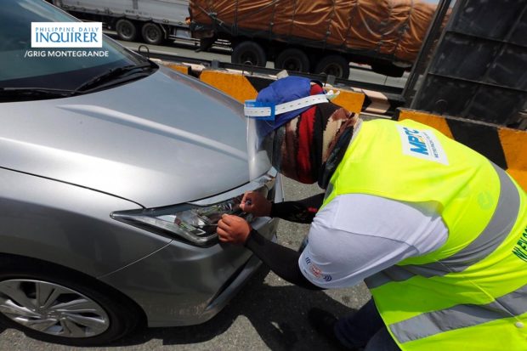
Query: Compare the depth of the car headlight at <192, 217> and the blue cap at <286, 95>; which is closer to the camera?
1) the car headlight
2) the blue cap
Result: 2
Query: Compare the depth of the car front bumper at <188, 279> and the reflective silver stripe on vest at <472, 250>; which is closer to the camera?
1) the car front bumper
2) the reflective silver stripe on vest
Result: 2
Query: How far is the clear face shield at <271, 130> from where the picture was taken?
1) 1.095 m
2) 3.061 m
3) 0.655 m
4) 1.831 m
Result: 1
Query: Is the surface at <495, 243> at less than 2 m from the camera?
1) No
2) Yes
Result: 2
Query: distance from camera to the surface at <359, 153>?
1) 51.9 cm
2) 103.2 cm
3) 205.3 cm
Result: 2
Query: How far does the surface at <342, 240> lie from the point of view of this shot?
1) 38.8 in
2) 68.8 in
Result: 1
